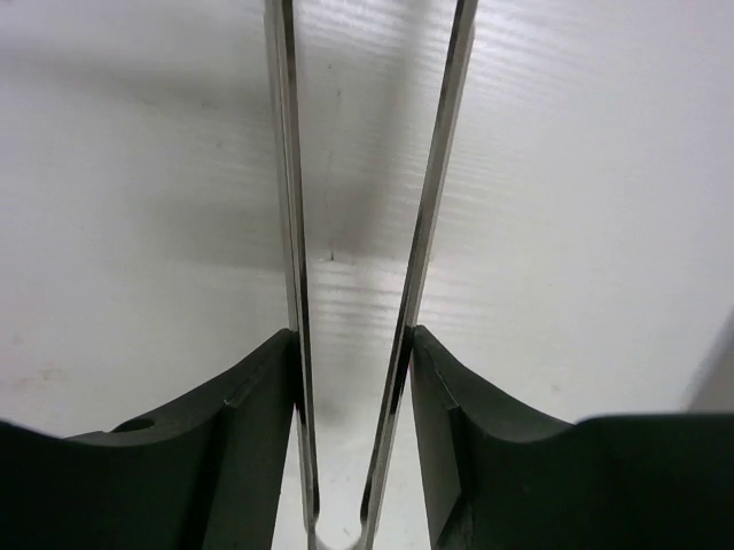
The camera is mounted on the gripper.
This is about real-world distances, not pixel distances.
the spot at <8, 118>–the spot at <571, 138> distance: 184 mm
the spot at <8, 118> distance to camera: 141 mm
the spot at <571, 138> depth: 157 mm
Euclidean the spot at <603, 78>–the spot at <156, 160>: 151 mm
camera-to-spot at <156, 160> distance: 150 mm
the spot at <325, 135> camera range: 150 mm
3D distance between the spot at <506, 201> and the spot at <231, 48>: 105 mm
